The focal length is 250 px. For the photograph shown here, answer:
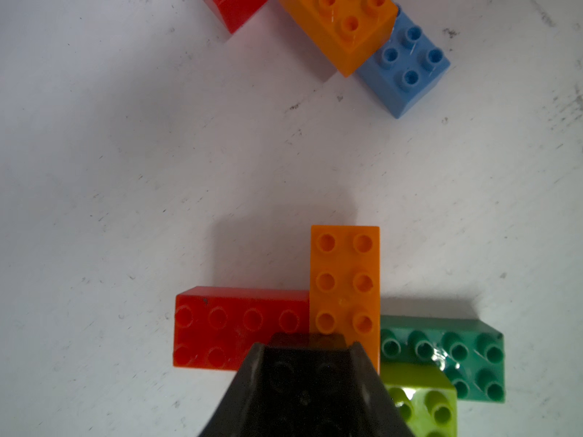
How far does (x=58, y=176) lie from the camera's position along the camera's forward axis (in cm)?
17.2

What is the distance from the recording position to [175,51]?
0.17 meters

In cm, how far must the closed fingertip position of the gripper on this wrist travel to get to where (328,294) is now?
2.4

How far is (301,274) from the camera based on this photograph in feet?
0.48

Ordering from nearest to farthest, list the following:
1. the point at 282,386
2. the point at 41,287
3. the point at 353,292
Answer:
1. the point at 282,386
2. the point at 353,292
3. the point at 41,287

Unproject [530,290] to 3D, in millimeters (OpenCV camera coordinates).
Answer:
(135, 38, 130)

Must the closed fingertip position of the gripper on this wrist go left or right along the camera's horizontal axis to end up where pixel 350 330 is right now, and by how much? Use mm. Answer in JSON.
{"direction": "right", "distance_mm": 19}

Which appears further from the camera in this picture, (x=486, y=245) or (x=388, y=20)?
(x=486, y=245)

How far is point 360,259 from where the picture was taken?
0.11 meters

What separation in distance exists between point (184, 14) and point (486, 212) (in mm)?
225

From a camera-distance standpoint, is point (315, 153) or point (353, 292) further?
point (315, 153)

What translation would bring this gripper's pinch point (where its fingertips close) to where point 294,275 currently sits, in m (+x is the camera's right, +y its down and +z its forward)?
(-0.004, -0.018, 0.052)

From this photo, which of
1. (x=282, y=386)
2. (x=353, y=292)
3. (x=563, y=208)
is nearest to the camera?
(x=282, y=386)

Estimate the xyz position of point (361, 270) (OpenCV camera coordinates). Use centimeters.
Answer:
(3.1, 2.1, 10.6)

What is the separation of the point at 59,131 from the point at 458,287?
27.0 cm

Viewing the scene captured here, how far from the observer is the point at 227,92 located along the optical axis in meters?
0.16

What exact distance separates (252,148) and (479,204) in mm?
139

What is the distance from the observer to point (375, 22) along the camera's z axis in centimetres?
11.3

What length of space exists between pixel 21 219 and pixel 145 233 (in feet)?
0.29

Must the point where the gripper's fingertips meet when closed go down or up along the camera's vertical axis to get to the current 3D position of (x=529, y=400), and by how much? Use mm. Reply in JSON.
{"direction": "down", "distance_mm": 43}

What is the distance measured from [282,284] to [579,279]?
0.17 m

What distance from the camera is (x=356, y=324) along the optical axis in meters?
0.10

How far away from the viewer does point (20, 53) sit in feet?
0.60

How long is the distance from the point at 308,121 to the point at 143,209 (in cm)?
11.7

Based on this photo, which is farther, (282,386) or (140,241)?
(140,241)

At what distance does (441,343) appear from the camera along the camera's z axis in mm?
116

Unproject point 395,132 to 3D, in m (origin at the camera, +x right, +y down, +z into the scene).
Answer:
(0.064, -0.049, 0.145)
